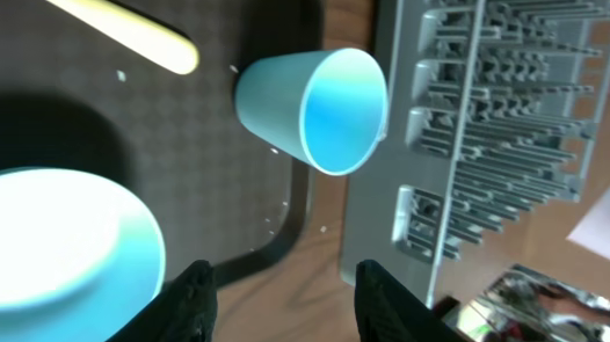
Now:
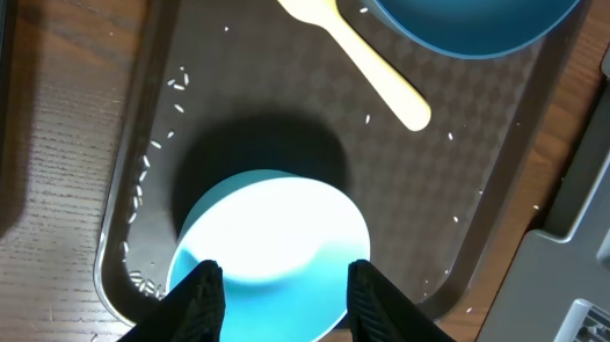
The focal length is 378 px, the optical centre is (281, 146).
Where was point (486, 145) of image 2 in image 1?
hidden
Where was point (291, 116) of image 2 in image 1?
[10, 98]
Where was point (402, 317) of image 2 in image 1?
on the gripper
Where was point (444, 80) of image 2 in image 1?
[203, 9]
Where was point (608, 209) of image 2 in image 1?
[404, 97]
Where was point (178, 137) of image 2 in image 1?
out of view
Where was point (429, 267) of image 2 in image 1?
[264, 205]
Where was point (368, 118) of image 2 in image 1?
[121, 75]
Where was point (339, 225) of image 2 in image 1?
[117, 204]
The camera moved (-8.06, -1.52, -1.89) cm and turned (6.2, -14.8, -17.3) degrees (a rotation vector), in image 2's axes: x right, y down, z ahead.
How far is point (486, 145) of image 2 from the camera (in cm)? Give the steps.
Same point in image 1: hidden, so can't triangulate
Estimated depth ≈ 30.4 cm
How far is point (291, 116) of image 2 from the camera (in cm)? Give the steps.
Same point in image 1: (10, 98)
Lens distortion: small
Without the rotation = (10, 98) rotated by (-6.2, 14.8, 17.3) degrees = (155, 88)
Shift in x = 155 - 291 = -136 px
Pixels from centre = 155 - 281 = -126 px
Depth = (focal length * move right - pixels from centre * move ahead) / shift = (378 * (-8.06) - (-126) * (-1.89)) / (-136) = (-3046.68 - 238.14) / (-136) = -3284.82 / (-136) = 24.2 cm
